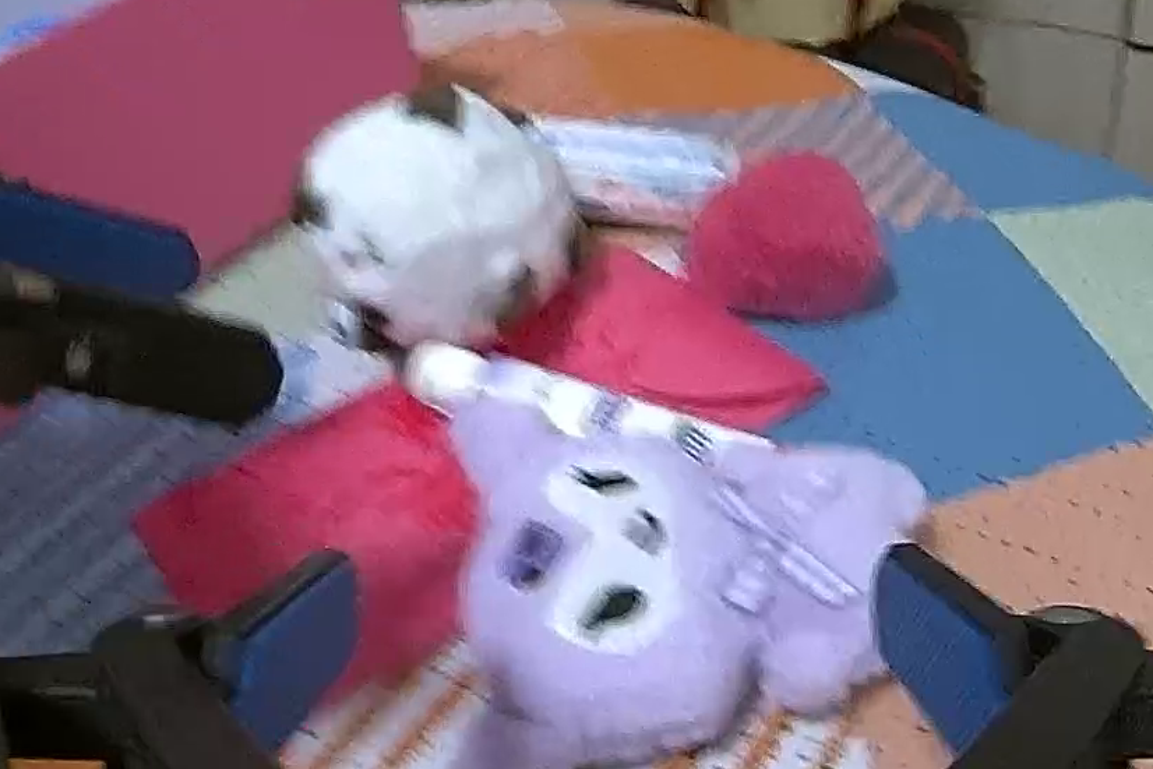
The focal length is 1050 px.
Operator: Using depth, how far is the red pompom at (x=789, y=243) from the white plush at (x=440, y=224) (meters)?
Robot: 0.102
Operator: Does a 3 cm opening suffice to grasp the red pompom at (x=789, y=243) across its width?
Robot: No
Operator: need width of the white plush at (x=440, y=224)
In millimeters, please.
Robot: 74
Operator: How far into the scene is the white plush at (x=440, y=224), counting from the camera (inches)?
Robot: 10.7
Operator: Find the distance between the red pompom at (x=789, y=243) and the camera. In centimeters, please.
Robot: 30.2
